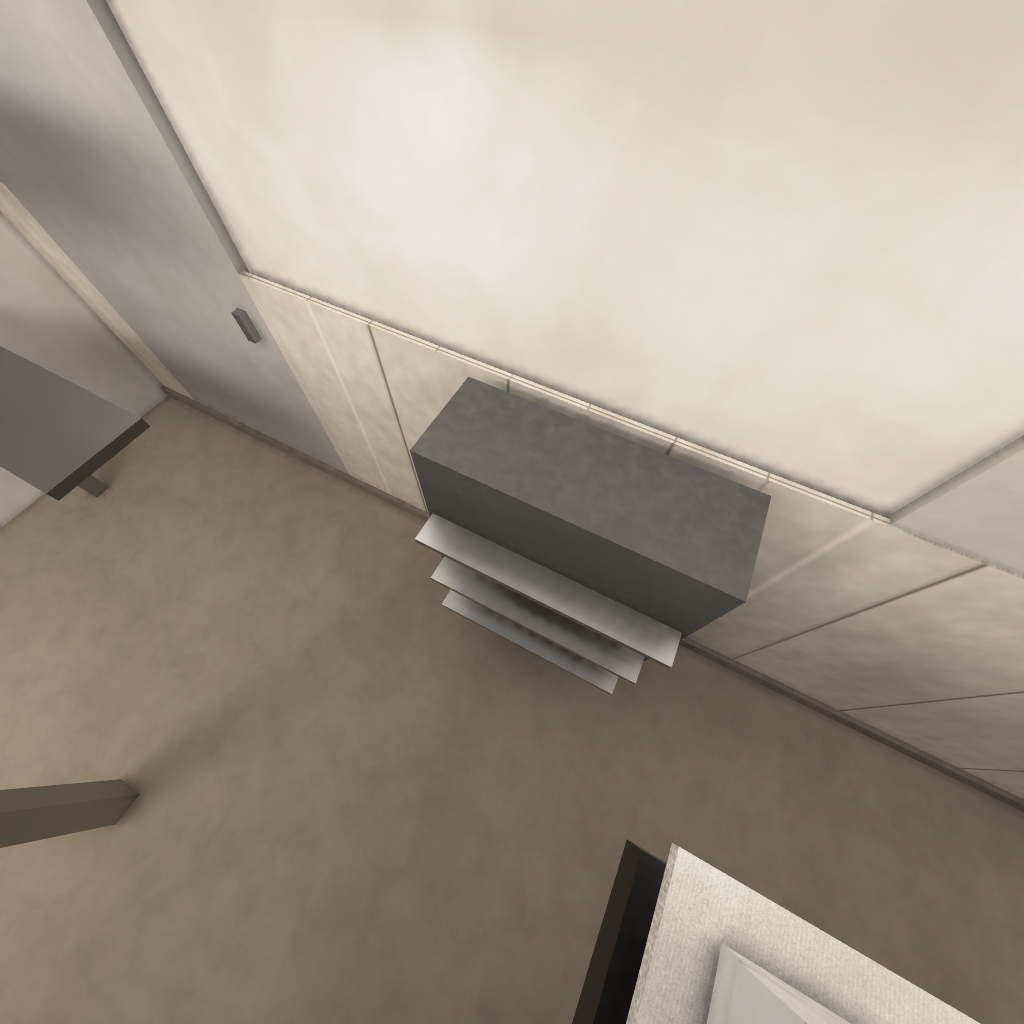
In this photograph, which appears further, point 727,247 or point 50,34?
point 50,34

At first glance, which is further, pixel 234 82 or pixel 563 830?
pixel 563 830

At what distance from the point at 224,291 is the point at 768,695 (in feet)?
11.483

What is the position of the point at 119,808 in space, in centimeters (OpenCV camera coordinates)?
(-191.8, 144.9, 204.5)

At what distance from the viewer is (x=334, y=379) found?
6.666 ft

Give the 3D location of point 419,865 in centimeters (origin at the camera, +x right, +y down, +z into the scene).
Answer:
(-44.7, 170.7, 202.1)

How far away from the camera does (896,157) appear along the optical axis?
0.697m

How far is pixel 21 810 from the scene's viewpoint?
1602 millimetres

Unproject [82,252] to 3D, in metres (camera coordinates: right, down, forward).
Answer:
(-2.267, -1.370, 2.208)

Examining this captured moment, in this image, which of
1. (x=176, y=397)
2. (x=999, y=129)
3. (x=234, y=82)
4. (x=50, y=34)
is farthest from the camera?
(x=176, y=397)

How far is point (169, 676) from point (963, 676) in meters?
3.787

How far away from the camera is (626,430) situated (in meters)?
1.401

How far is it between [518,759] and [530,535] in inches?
61.31

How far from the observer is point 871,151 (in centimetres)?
70.5

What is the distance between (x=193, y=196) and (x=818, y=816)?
387.4 centimetres

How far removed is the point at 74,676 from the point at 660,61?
11.984ft

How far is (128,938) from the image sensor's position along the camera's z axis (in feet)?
6.140

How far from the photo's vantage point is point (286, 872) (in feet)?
6.546

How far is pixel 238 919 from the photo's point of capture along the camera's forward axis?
1911 mm

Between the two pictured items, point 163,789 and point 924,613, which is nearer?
point 924,613

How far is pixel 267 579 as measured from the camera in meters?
2.697

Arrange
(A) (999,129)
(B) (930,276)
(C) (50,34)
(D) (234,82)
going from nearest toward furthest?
(A) (999,129) → (B) (930,276) → (D) (234,82) → (C) (50,34)

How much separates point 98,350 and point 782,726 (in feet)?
16.413
